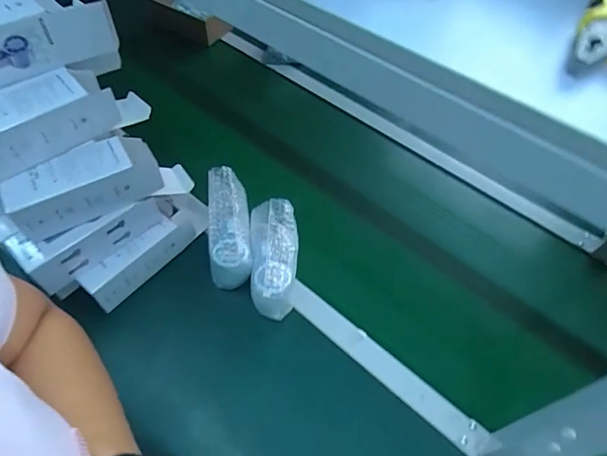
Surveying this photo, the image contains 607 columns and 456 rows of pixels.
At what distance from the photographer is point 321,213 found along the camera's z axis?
33.44 inches

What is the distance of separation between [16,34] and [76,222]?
0.243 metres

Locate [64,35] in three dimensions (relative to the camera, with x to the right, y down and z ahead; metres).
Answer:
(-0.315, -0.253, 0.567)

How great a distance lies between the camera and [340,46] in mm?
361

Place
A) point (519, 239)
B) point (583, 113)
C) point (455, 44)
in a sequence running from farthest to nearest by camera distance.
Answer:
point (519, 239)
point (455, 44)
point (583, 113)

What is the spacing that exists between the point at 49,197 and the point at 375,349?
51.6cm

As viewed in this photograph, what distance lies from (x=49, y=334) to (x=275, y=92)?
83.3cm

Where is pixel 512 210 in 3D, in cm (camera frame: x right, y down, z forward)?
(37.6, -3.2, 77.4)

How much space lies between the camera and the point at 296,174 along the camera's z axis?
902 mm

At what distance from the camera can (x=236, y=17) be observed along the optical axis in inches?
16.74

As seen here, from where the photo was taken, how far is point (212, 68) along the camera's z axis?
3.615 ft

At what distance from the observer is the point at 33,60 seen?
0.560m

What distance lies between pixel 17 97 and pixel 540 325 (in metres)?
0.833

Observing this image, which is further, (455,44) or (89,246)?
(89,246)

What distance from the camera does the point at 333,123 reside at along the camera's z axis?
0.956 m

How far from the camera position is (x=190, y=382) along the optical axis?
0.801 meters

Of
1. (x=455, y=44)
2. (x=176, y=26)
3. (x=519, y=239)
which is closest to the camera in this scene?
(x=455, y=44)

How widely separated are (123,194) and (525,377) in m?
0.694

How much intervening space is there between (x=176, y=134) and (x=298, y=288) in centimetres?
46.1

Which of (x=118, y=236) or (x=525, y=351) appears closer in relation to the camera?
(x=118, y=236)

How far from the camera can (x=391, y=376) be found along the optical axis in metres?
0.650

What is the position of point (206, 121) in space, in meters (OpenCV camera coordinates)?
(-0.214, -0.236, 0.952)

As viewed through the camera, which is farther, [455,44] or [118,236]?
[118,236]
